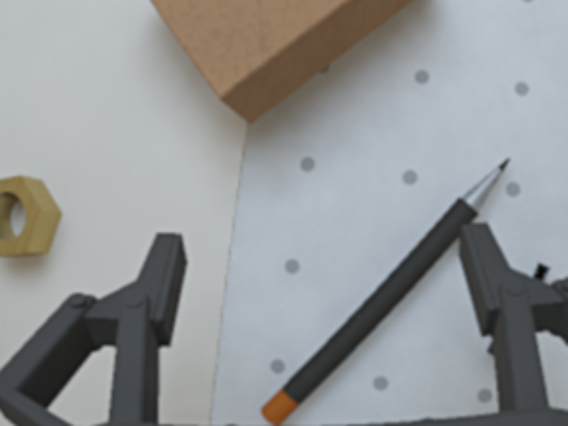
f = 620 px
<question>Tell me how far into the scene point (303, 341) sits, measured from the camera.</question>
<answer>Maybe 23.6 cm.</answer>
<question>farther from camera: the pen @ (380, 303) or the nut @ (0, 217)?</question>
<answer>Probably the nut.</answer>
<question>is point (111, 270) closer than 10 cm to the camera
(Y/N)</question>
<answer>N</answer>
<question>What is the distance between the nut @ (0, 217) and the pen @ (380, 303), measured point to point?</question>
<answer>Somewhere around 16.4 cm.</answer>
<question>Distance of point (487, 43) from the lens?</question>
<answer>Roughly 22.8 cm from the viewpoint.</answer>
